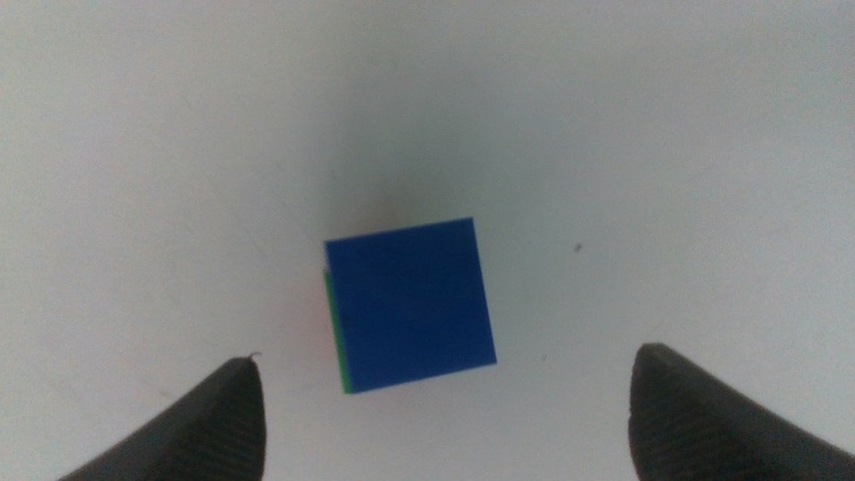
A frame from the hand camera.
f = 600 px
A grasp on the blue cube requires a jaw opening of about 0.05 metres.
